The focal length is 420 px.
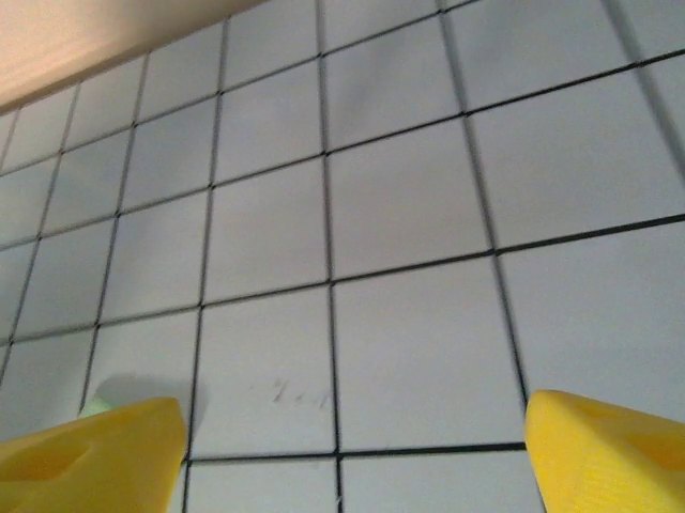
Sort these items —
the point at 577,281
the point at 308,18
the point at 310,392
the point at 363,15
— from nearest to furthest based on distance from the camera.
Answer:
the point at 577,281, the point at 310,392, the point at 363,15, the point at 308,18

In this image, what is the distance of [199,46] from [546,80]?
12.87 inches

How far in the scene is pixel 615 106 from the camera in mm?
243

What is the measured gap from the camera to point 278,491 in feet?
0.766

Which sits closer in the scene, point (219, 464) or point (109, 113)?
point (219, 464)

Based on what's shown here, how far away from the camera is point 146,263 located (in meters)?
0.335

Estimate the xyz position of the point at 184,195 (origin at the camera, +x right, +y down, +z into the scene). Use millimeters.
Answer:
(-131, -55, 350)

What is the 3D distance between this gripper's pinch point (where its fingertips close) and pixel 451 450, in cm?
14.2

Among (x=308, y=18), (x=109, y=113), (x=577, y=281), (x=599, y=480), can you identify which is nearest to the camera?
(x=599, y=480)

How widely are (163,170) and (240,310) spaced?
0.541 feet

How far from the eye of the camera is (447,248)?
0.816 feet

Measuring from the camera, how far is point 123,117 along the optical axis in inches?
16.61

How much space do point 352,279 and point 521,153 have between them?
12.8 cm

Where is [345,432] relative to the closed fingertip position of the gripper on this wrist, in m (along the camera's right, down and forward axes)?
(0.000, 0.060, 0.139)

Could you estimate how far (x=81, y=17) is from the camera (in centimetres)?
43.6

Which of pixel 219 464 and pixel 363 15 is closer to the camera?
pixel 219 464

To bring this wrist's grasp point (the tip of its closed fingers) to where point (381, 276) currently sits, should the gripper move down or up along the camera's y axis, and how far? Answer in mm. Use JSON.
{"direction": "up", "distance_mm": 25}

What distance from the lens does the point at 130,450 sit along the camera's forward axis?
0.074 meters

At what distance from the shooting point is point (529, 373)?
0.210 metres

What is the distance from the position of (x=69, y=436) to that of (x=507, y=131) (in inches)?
10.48

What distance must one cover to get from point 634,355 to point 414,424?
110mm

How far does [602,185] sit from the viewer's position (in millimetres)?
230

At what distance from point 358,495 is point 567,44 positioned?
0.299 meters

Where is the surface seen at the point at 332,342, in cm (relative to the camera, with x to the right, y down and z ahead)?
(-0.6, 4.9, 25.4)

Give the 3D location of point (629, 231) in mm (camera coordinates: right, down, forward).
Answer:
(149, -15, 217)

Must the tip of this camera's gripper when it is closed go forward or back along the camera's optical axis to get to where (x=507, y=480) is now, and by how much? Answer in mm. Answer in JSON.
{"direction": "forward", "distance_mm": 104}

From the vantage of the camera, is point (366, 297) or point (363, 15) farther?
point (363, 15)
